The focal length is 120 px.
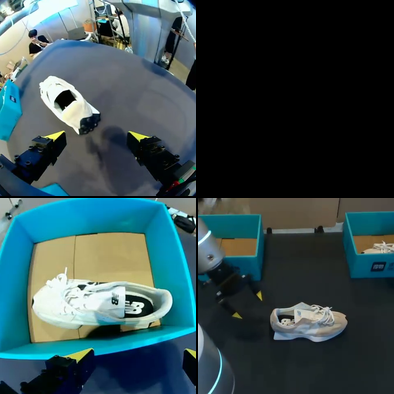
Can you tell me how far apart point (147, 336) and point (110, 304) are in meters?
0.079

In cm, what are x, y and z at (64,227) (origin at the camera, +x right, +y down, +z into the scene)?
(-10.8, -18.4, 29.8)

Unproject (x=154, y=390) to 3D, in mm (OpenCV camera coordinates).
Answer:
(137, 272, 252)

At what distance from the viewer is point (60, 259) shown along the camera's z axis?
0.327 metres

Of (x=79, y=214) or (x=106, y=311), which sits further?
(x=79, y=214)

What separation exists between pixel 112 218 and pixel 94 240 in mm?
80

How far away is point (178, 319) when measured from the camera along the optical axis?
207mm

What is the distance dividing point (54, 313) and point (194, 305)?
0.256 meters

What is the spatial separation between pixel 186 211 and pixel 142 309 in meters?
1.999

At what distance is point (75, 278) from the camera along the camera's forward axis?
317 millimetres

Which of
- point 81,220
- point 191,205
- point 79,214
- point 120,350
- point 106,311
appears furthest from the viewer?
point 191,205

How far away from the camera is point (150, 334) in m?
0.191

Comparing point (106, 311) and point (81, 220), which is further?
point (81, 220)

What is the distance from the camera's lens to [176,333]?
15.5 centimetres

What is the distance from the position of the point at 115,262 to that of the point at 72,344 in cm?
22.6

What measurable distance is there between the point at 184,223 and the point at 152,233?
1634 mm

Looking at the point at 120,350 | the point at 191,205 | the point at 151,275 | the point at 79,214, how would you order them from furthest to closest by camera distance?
the point at 191,205, the point at 151,275, the point at 79,214, the point at 120,350

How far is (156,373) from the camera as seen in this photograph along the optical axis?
263 millimetres

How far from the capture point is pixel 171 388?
248 millimetres

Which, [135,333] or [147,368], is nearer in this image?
[135,333]

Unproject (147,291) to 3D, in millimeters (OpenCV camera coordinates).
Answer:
(94, -9, 223)

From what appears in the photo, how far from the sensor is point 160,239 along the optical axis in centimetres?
24.5

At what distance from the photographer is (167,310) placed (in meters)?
0.178
